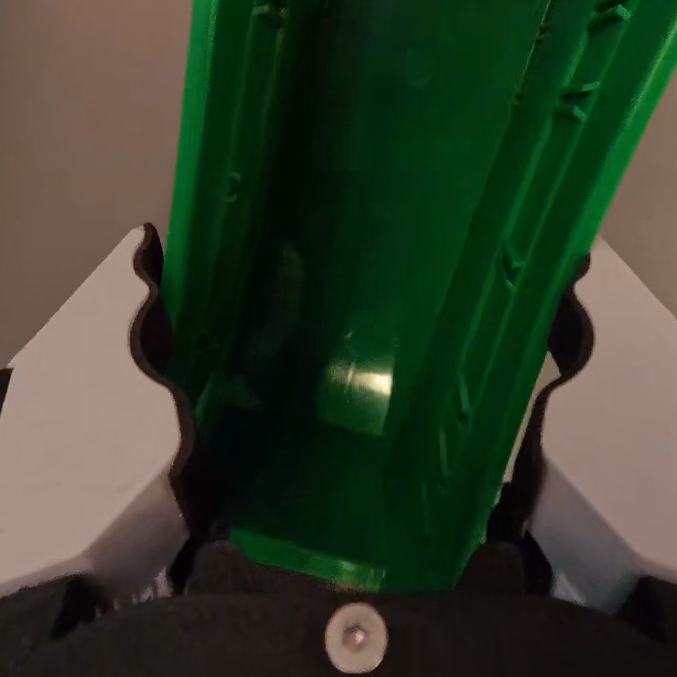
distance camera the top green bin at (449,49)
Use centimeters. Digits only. 16.9
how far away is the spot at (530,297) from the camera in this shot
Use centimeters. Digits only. 12.6
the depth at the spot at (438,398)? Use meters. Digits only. 0.184
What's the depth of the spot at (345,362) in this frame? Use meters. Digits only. 0.224
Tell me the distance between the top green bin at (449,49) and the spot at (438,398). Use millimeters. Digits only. 120
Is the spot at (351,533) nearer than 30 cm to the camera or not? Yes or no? yes
